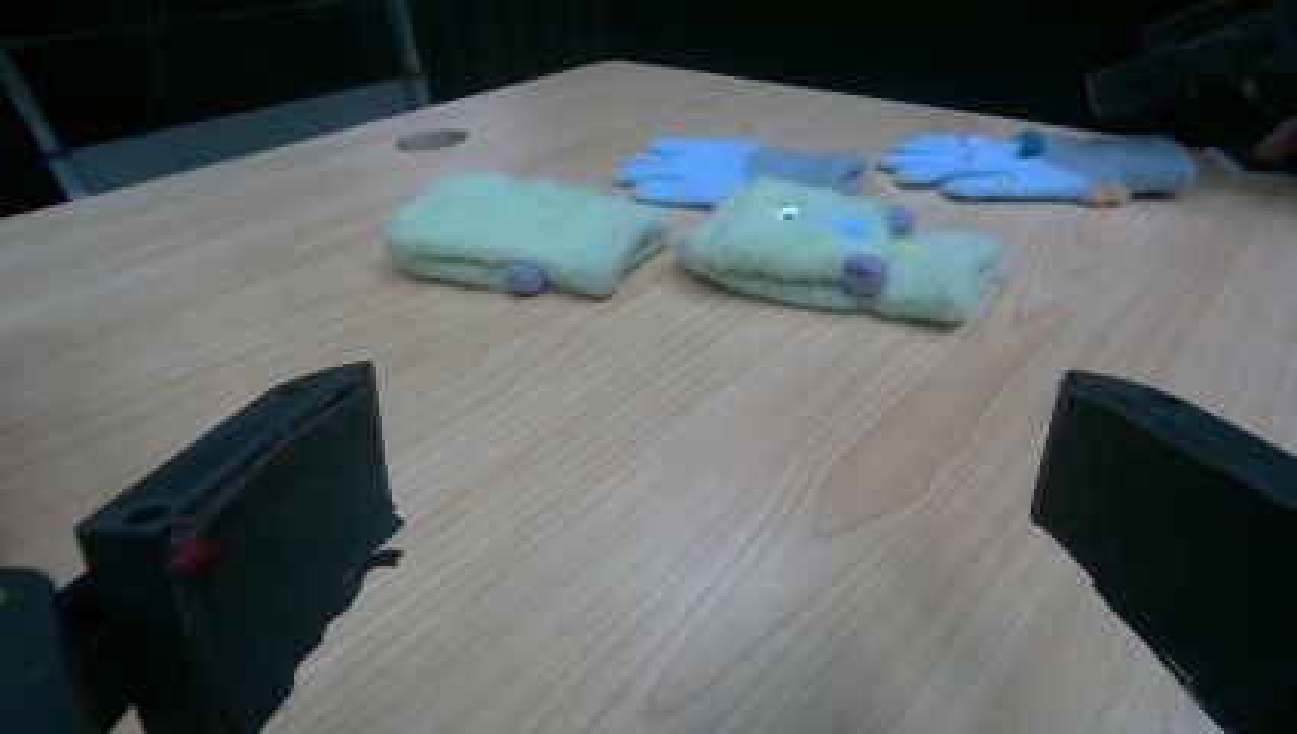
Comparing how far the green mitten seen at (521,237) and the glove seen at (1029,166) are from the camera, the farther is the glove.
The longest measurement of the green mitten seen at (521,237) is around 11.3 cm.
